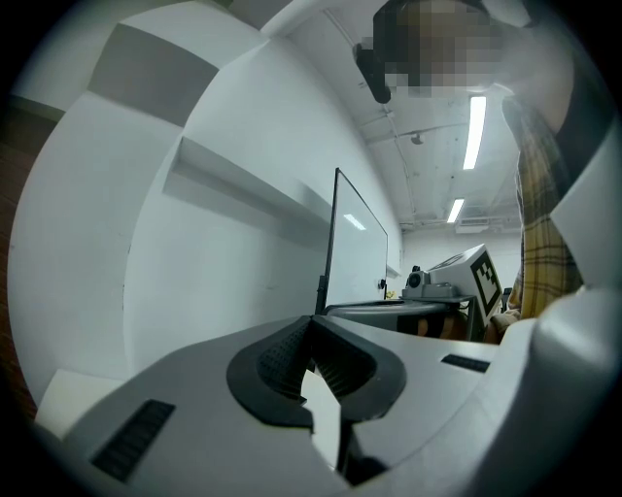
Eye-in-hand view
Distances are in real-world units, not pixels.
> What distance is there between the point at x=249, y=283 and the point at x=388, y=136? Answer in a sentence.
The distance separating the point at x=249, y=283 and the point at x=388, y=136 is roughly 223.0 cm.
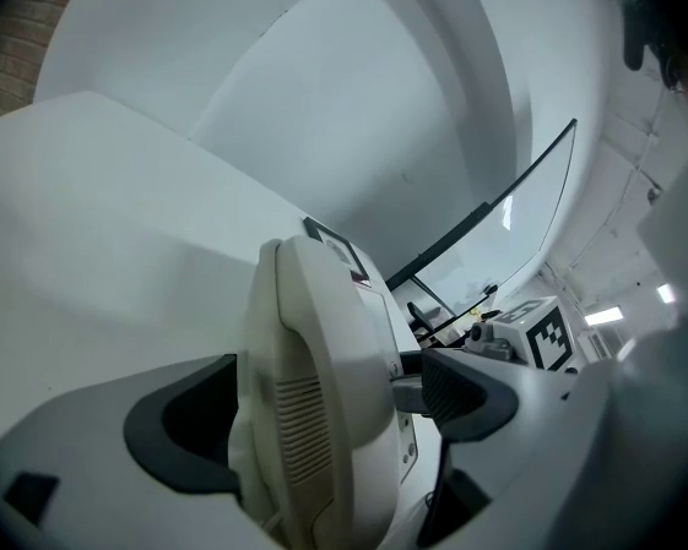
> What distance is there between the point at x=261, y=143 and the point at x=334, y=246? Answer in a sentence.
The distance separating the point at x=261, y=143 and the point at x=334, y=246 is roughly 35.8 cm.
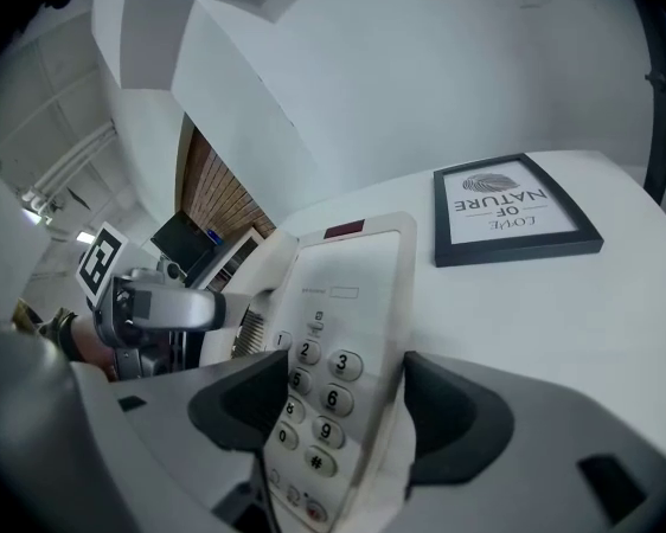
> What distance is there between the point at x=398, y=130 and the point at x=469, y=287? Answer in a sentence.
The distance separating the point at x=398, y=130 and the point at x=469, y=287 is roughly 31.3 cm.
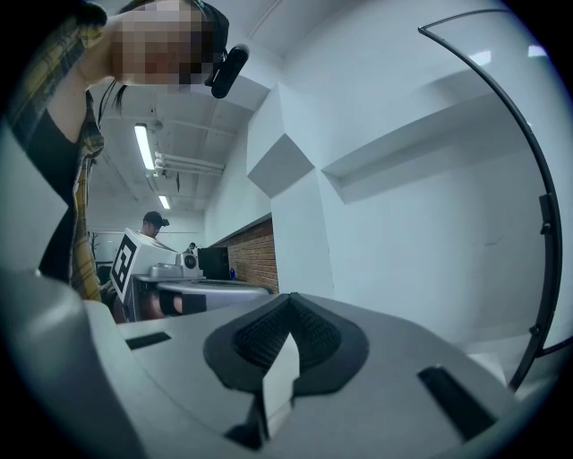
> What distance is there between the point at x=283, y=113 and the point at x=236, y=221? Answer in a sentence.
The distance separating the point at x=283, y=113 and the point at x=236, y=221 is roughly 129.6 cm.
